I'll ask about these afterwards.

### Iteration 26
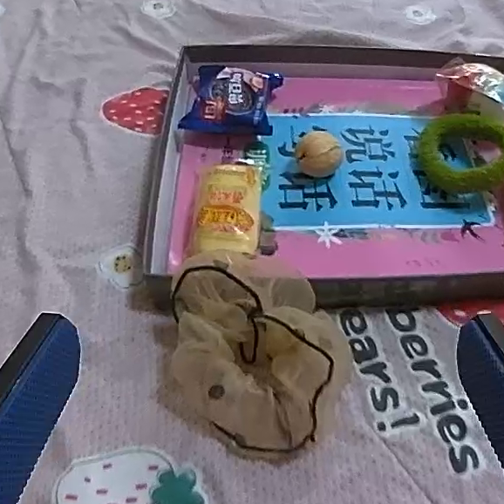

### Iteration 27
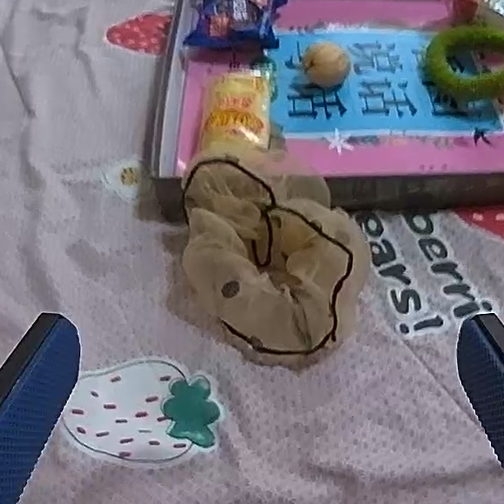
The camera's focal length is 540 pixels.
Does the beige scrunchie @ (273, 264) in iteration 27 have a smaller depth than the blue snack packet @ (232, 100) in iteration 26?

Yep

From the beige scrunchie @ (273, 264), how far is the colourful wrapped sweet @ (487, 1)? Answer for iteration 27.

~27.0 centimeters

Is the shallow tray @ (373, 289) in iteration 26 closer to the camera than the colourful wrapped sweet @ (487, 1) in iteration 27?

Yep

